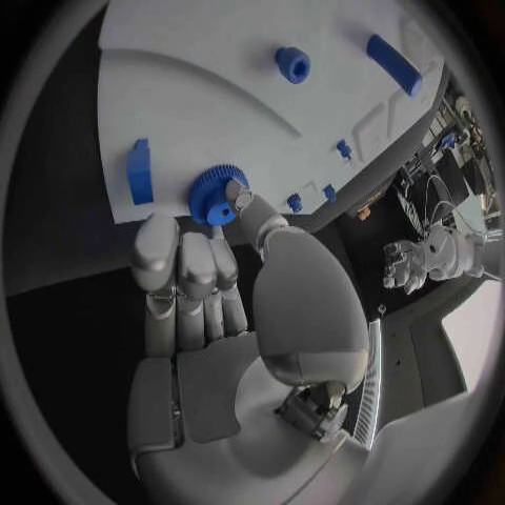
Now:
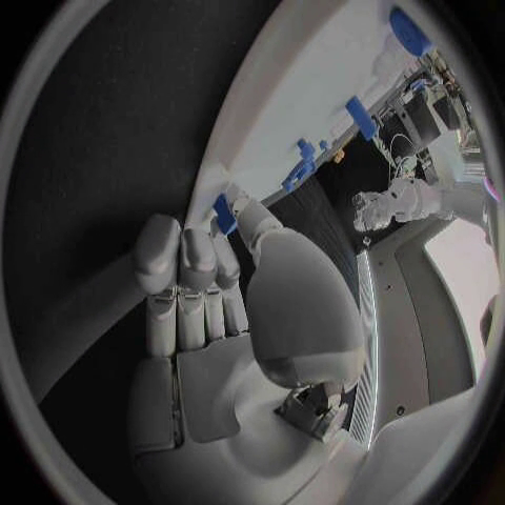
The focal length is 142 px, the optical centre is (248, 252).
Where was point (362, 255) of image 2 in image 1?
[375, 323]
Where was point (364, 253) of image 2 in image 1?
[377, 321]
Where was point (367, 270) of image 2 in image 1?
[378, 340]
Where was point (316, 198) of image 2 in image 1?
[335, 253]
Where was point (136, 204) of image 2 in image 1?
moved
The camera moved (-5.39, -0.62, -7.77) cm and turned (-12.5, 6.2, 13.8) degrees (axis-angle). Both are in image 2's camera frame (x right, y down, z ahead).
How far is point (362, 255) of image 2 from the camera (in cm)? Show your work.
In image 1: (375, 323)
Lens distortion: too large to triangulate
Estimated depth ≈ 227.8 cm
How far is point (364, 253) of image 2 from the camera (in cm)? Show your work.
In image 1: (377, 321)
Lens distortion: too large to triangulate
Estimated depth ≈ 228.2 cm
